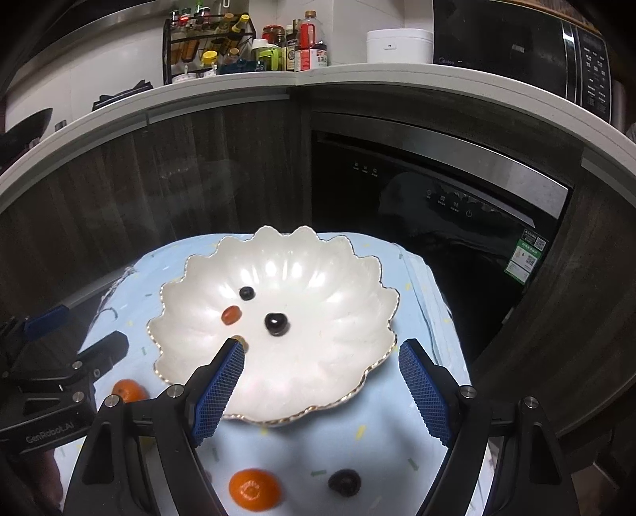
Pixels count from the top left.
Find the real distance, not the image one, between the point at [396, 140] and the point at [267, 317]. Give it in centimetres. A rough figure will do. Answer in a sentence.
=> A string stretched from the point at [396, 140] to the point at [267, 317] would measure 38 centimetres.
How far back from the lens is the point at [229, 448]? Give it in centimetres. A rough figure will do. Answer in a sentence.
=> The distance between the lens and the point at [229, 448] is 19 centimetres.
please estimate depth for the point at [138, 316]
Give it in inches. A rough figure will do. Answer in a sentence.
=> From the viewpoint of this photo, the point at [138, 316] is 12 inches away.
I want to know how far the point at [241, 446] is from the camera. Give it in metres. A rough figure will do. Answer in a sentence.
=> The distance from the camera to the point at [241, 446] is 0.19 metres.
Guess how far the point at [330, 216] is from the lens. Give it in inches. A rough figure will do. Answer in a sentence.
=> The estimated depth of the point at [330, 216] from the camera is 26 inches.
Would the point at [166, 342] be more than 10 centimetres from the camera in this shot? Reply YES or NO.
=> YES
